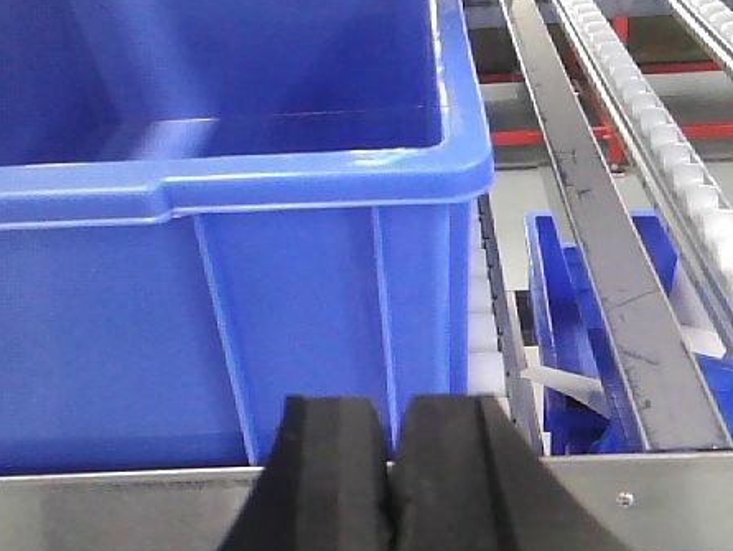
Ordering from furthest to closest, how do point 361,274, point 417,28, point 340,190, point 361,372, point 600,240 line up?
point 417,28 > point 600,240 > point 361,372 > point 361,274 > point 340,190

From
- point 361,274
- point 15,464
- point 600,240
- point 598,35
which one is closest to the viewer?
point 361,274

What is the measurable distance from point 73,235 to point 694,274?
15.90 inches

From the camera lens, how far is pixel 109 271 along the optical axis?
32.0 cm

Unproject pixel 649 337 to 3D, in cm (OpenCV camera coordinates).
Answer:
(14.5, 3.2, 41.4)

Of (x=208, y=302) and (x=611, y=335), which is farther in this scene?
(x=611, y=335)

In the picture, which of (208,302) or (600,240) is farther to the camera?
(600,240)

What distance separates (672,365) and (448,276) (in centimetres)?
14.4

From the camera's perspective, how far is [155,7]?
70.3cm

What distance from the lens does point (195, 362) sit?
35.0 centimetres

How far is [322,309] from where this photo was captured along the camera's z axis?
328 mm

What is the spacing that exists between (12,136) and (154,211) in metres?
0.380

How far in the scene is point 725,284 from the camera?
0.506 m

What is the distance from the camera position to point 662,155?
64.6cm

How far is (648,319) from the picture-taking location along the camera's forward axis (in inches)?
16.77

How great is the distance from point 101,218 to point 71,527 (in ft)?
0.566

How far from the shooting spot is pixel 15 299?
0.330 meters

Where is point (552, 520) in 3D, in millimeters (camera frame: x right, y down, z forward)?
(20, 26, 87)

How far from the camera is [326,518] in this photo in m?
0.091

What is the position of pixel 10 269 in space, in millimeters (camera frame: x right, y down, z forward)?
(-137, -3, 321)

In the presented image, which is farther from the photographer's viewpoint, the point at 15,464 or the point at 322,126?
the point at 322,126

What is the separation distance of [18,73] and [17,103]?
0.024m

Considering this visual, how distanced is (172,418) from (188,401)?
0.53 inches
